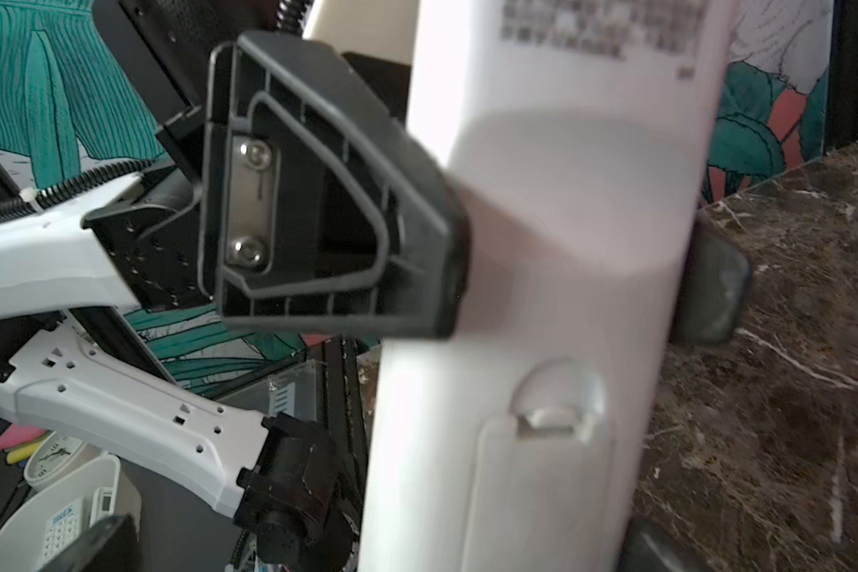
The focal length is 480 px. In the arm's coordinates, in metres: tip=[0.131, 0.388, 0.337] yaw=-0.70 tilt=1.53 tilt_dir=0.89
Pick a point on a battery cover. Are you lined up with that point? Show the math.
Battery cover: pixel (528, 536)
Spot straight below the gripper: (364, 541)
Error right in the picture ≈ 0.031 m
Error up in the picture ≈ -0.008 m
Picture right, in the arm's axes = (cos(yaw), sin(yaw)) = (cos(-0.70), sin(-0.70)) = (0.765, -0.644)
Picture up, in the arm's axes = (-sin(yaw), cos(yaw)) = (0.644, 0.765)
Move = error right × picture right + error up × picture up = 0.031 × (0.765, -0.644) + (-0.008) × (0.644, 0.765) = (0.019, -0.026) m
Target = tip + move = (0.131, 0.388) + (0.019, -0.026) = (0.150, 0.362) m
Length of the move = √(0.019² + (-0.026)²) = 0.032 m
Lined up (within 0.02 m)? 0.032 ≥ 0.02, so no
